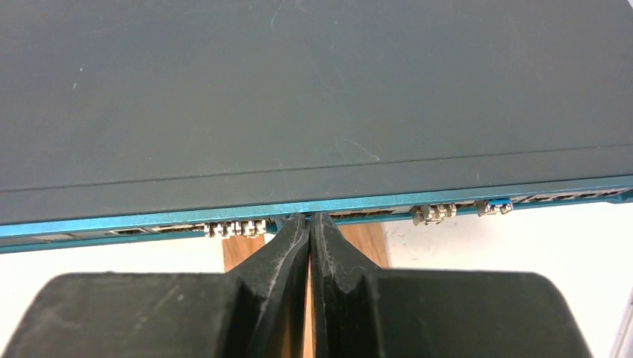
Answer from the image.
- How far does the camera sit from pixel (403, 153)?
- ~151 millimeters.
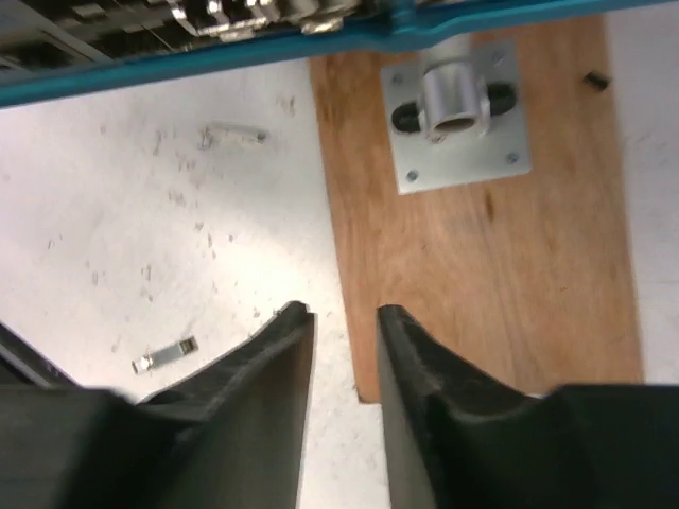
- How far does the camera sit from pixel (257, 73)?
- ~399 millimeters.
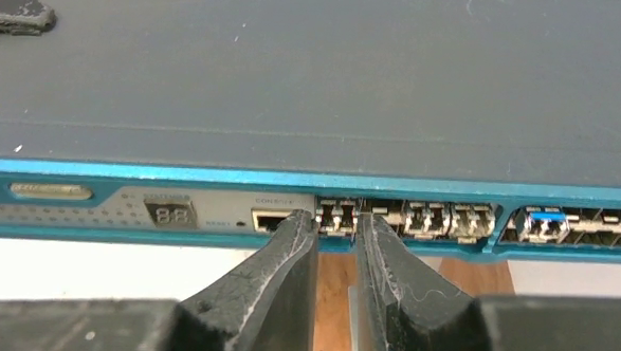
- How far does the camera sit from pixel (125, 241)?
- ~178 millimeters.
